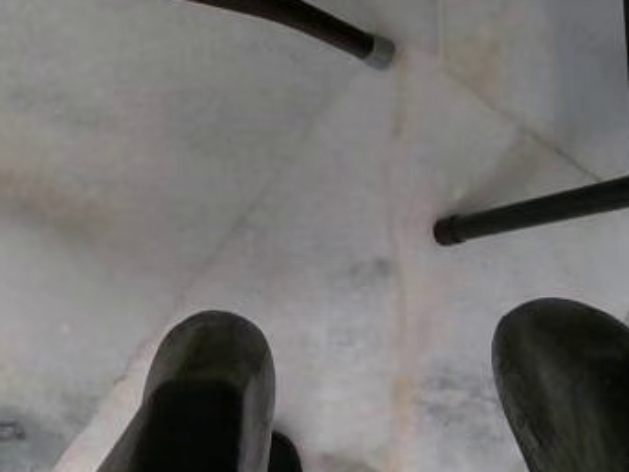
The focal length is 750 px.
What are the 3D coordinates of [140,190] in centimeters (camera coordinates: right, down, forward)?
(-15.3, -4.0, 65.3)

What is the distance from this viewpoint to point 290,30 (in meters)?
0.68

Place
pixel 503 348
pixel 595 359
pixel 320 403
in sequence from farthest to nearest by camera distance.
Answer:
pixel 320 403 > pixel 503 348 > pixel 595 359

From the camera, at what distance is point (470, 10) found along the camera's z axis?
2.263ft

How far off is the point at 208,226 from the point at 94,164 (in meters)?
0.12

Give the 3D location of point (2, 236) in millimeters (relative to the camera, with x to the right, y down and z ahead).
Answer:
(-274, 0, 642)

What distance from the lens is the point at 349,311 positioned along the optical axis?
25.44 inches

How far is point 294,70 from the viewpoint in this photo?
0.67m

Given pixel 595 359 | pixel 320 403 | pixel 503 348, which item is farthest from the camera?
pixel 320 403

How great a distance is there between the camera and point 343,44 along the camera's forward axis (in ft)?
2.09

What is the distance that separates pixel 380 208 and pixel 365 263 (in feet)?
0.17

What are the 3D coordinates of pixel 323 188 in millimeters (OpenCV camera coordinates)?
(8, -41, 661)

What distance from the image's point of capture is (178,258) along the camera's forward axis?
64.6 centimetres

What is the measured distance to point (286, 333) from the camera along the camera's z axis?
64.1cm

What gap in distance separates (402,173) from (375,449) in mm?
243

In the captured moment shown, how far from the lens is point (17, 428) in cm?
61.7

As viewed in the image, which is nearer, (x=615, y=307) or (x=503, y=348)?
(x=503, y=348)

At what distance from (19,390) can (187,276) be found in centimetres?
17.6

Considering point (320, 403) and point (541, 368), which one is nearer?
point (541, 368)

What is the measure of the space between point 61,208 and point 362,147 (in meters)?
0.27

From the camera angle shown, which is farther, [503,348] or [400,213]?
[400,213]

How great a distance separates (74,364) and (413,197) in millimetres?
331

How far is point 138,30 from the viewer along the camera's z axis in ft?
2.21
